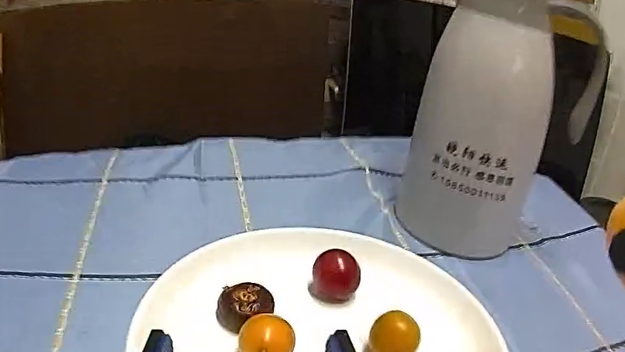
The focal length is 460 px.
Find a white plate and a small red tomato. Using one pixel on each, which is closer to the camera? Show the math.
White plate: at (462, 339), depth ~ 30.9 cm
Small red tomato: at (334, 272), depth ~ 34.1 cm
Compare the depths: 30.9 < 34.1
Answer: white plate
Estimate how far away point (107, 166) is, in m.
0.535
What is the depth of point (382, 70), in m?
1.093
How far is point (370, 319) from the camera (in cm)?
34.1
